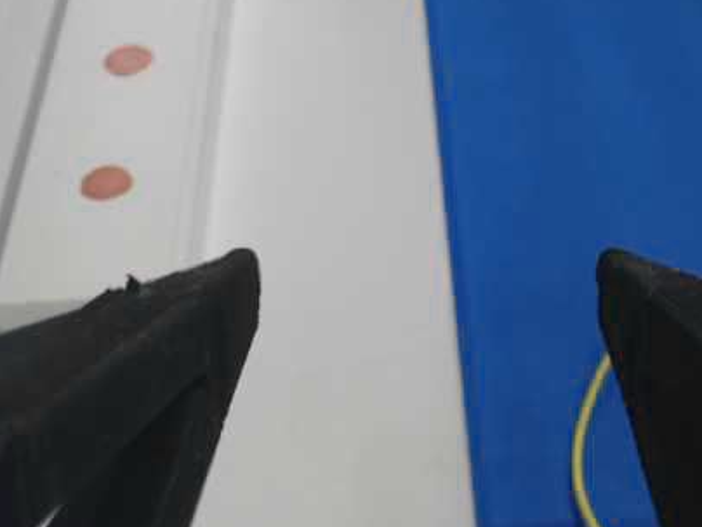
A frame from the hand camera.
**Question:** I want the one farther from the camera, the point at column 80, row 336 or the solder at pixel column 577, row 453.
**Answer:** Probably the solder at pixel column 577, row 453.

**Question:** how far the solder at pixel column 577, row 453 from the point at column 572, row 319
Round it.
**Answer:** Around 0.05 m, point to point.

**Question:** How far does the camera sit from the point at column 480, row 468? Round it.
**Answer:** Its depth is about 0.32 m.

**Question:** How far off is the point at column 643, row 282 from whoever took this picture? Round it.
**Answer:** The point at column 643, row 282 sits about 0.13 m away.

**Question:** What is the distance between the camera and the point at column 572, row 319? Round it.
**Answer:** About 0.36 m from the camera.

